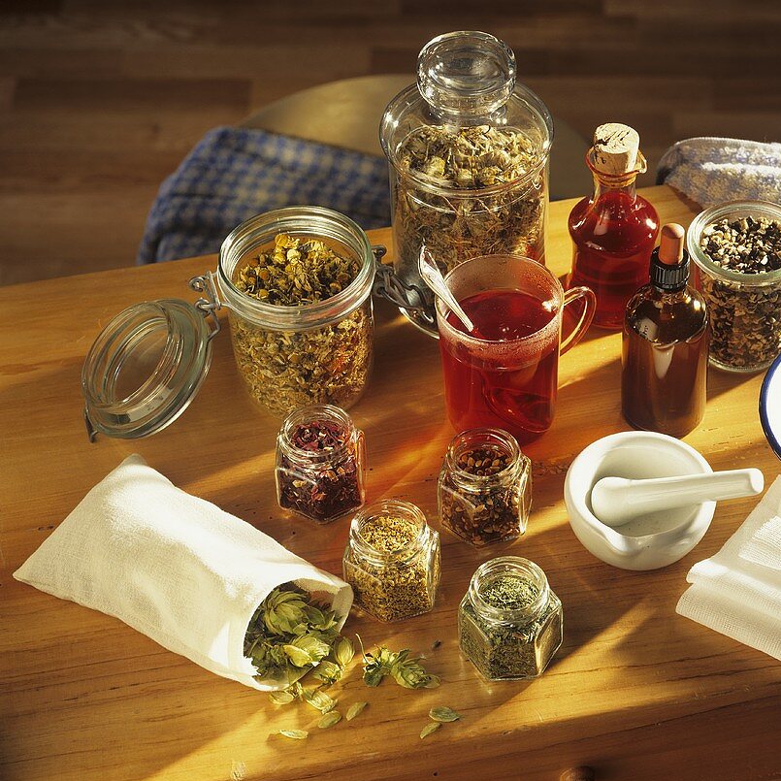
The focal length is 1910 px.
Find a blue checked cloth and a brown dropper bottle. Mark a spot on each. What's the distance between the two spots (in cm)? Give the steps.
Blue checked cloth: at (258, 189), depth: about 161.3 cm
Brown dropper bottle: at (665, 345), depth: about 115.7 cm
Difference across the image: about 34.3 cm
Depth difference = 161.3 - 115.7 = 45.6 cm
Distance = sqrt(difference across the image^2 + depth difference^2) = sqrt(34.3^2 + 45.6^2) = 57.1 cm
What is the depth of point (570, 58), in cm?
219.7
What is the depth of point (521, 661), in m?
1.076
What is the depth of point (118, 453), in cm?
121.3
